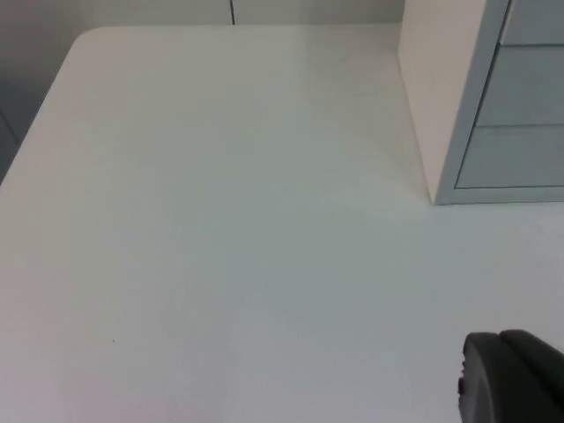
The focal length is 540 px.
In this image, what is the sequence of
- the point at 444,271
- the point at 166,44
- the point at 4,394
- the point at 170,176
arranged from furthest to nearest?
the point at 166,44
the point at 170,176
the point at 444,271
the point at 4,394

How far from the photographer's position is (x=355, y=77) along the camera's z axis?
2.163 ft

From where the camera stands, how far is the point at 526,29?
14.73 inches

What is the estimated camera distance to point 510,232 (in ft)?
1.63

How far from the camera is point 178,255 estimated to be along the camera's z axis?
19.21 inches

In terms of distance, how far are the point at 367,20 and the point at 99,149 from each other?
1.299 ft

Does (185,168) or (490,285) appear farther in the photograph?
(185,168)

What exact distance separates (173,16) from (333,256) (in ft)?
1.46

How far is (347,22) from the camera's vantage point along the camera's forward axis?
73.6 cm

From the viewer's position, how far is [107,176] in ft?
1.83

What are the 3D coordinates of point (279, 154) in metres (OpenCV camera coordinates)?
(-0.006, -0.071, 0.574)

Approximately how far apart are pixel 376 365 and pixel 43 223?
1.097 feet

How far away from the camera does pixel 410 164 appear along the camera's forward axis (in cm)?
55.9

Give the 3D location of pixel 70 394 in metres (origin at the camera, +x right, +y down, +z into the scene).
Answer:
(-0.159, 0.128, 0.404)

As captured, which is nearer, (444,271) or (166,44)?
(444,271)

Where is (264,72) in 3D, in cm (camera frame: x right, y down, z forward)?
(-2.6, -18.5, 67.2)

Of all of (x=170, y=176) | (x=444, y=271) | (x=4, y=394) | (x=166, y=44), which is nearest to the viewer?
(x=4, y=394)

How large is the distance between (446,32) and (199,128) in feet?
0.92

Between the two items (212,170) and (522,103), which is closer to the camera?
(522,103)

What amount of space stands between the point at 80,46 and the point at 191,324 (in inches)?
18.29

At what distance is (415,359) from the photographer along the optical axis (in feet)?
1.37

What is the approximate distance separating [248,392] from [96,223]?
0.23 meters

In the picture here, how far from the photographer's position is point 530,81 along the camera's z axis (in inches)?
16.10
